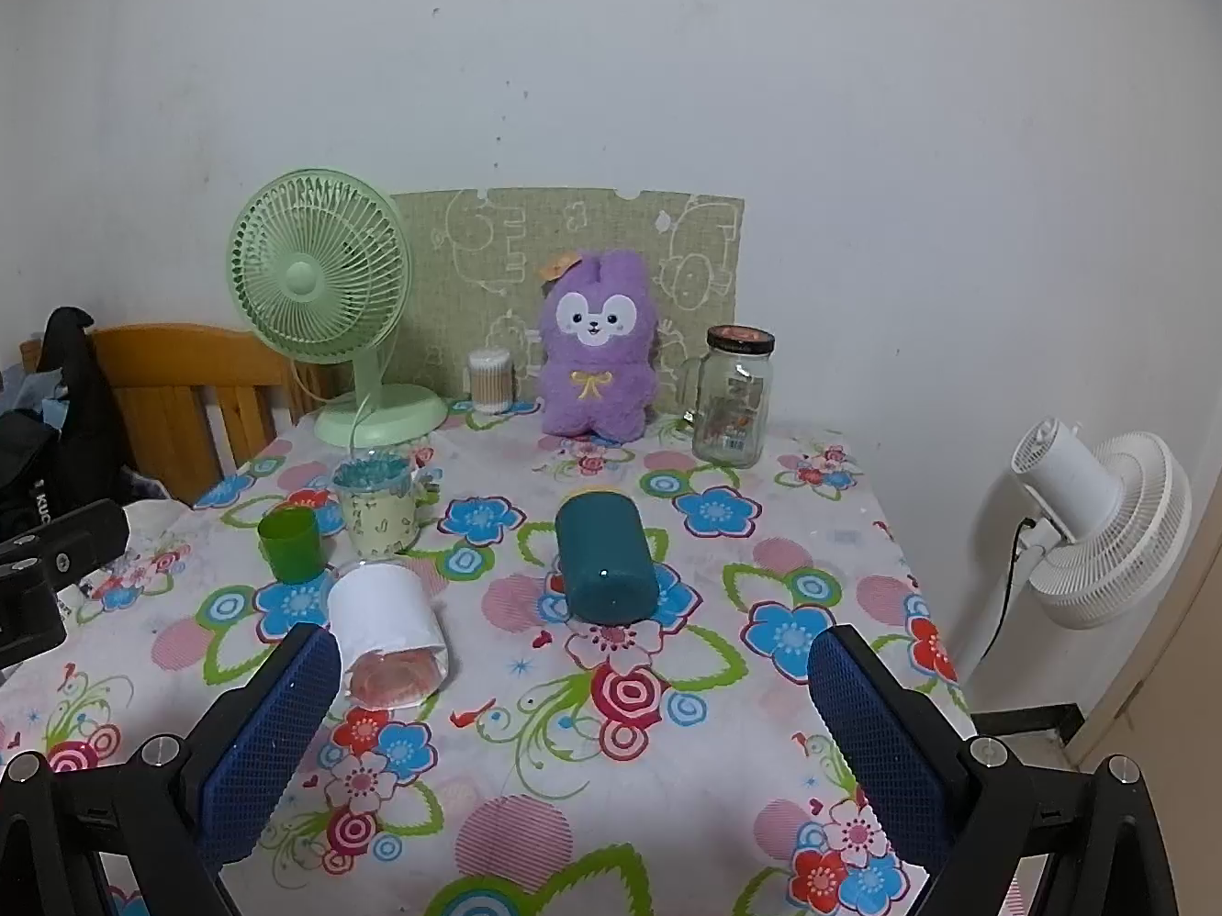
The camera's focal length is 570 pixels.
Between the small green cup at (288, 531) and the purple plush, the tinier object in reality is the small green cup.
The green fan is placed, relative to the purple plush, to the left in this shot.
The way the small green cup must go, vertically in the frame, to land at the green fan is up.
